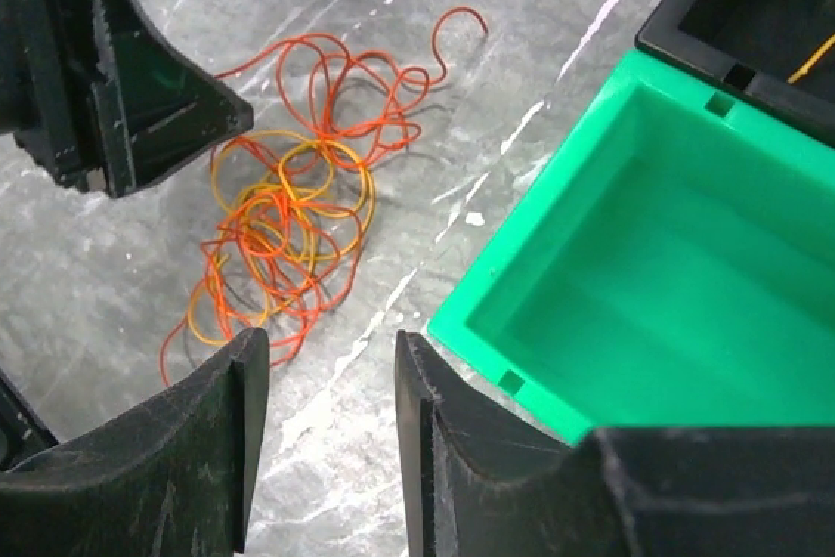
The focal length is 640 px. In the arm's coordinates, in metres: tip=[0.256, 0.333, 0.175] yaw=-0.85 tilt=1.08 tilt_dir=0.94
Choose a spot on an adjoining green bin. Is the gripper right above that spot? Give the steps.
Adjoining green bin: pixel (716, 279)
Going straight down, the gripper lands at: (476, 359)
Error right in the image ≈ 0.102 m
Error up in the image ≈ 0.031 m
Image right, in the arm's axes = (cos(yaw), sin(yaw)) = (cos(-0.85), sin(-0.85)) = (0.660, -0.751)
Image up, in the arm's axes = (-sin(yaw), cos(yaw)) = (0.751, 0.660)
Move = error right · image right + error up · image up = 0.102 · (0.660, -0.751) + 0.031 · (0.751, 0.660) = (0.091, -0.056) m
Goal = tip + move = (0.256, 0.333) + (0.091, -0.056) = (0.347, 0.277) m
Length of the move = √(0.091² + (-0.056)²) = 0.107 m
Lined up (within 0.02 m)? 0.107 ≥ 0.02, so no
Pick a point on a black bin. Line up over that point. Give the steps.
Black bin: pixel (751, 11)
Going straight down, the gripper lands at: (476, 359)
Error right in the image ≈ 0.124 m
Error up in the image ≈ 0.146 m
Image right, in the arm's axes = (cos(yaw), sin(yaw)) = (cos(-0.85), sin(-0.85)) = (0.660, -0.751)
Image up, in the arm's axes = (-sin(yaw), cos(yaw)) = (0.751, 0.660)
Move = error right · image right + error up · image up = 0.124 · (0.660, -0.751) + 0.146 · (0.751, 0.660) = (0.191, 0.003) m
Goal = tip + move = (0.256, 0.333) + (0.191, 0.003) = (0.447, 0.336) m
Length of the move = √(0.191² + 0.003²) = 0.191 m
Already lined up (within 0.02 m)? 0.191 ≥ 0.02, so no
